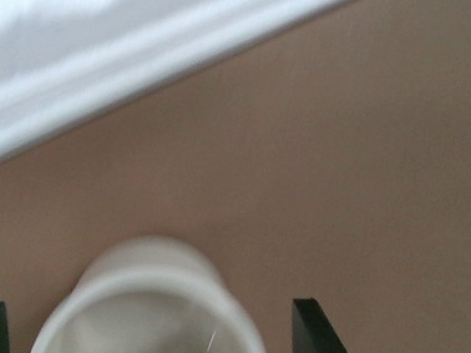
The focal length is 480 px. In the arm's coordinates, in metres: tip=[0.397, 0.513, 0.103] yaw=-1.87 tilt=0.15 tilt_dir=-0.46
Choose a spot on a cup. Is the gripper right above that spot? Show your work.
Cup: at (150, 346)
Where the gripper would land: (156, 250)
Error right in the picture ≈ -0.005 m
Error up in the picture ≈ -0.056 m
Picture right, in the arm's axes = (cos(yaw), sin(yaw)) = (cos(-1.87), sin(-1.87)) = (-0.295, -0.956)
Picture up, in the arm's axes = (-sin(yaw), cos(yaw)) = (0.956, -0.295)
Move = error right × picture right + error up × picture up = -0.005 × (-0.295, -0.956) + (-0.056) × (0.956, -0.295) = (-0.052, 0.021) m
New position = tip + move = (0.397, 0.513) + (-0.052, 0.021) = (0.345, 0.534) m
Distance to move = √((-0.052)² + 0.021²) = 0.056 m
Lined up (within 0.02 m)? 0.056 ≥ 0.02, so no
